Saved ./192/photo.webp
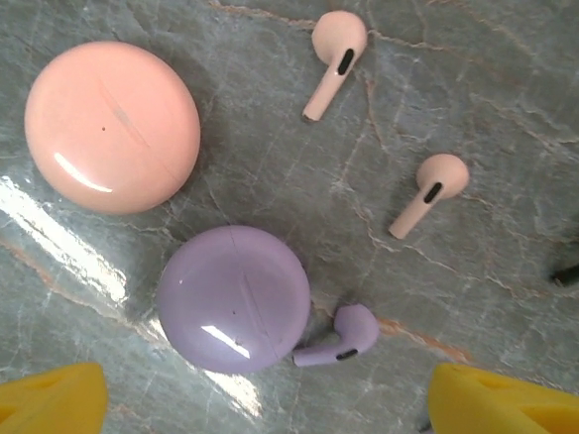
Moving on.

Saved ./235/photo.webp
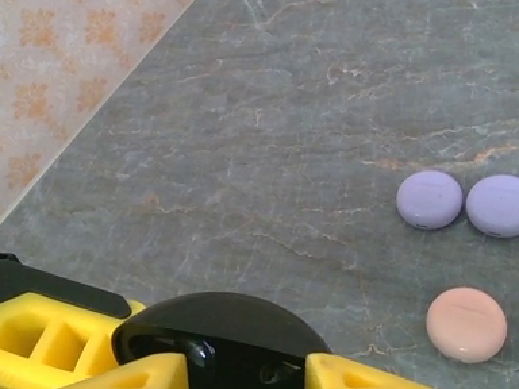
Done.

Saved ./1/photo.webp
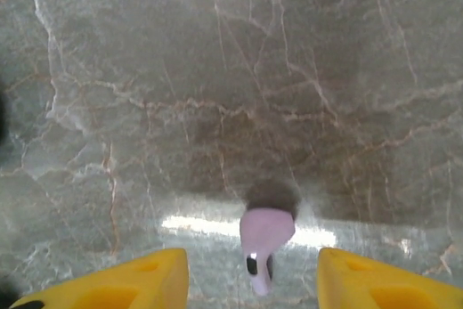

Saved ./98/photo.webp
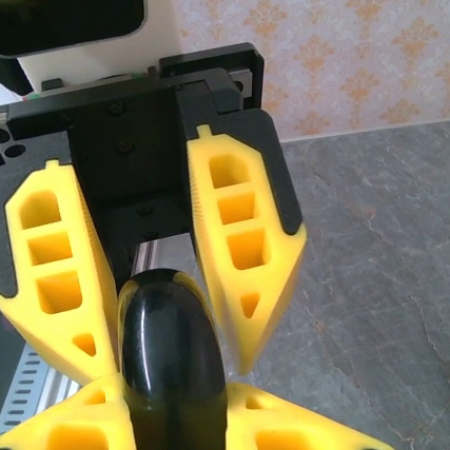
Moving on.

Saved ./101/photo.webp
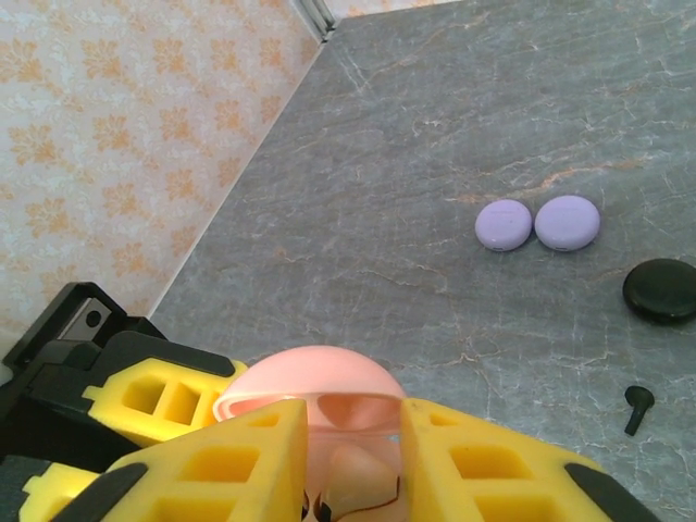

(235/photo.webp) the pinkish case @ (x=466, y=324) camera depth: 0.340 m.
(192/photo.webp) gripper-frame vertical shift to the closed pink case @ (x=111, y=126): 0.052 m up.
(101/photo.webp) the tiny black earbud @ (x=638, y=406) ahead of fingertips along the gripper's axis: 0.136 m.
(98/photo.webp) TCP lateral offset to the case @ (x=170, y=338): 0.003 m to the left.
